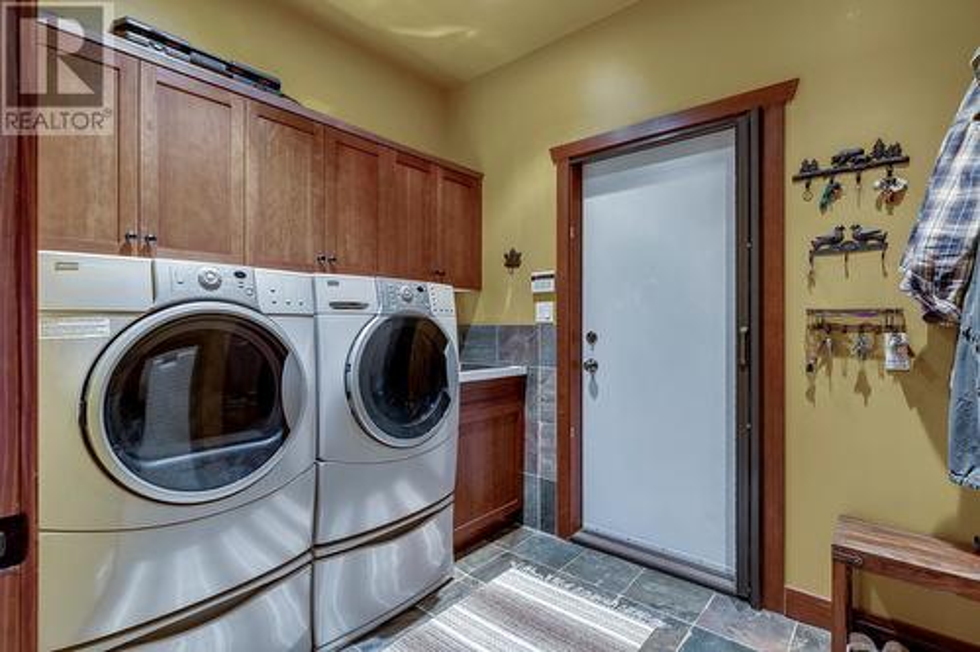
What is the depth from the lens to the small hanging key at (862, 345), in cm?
176.7
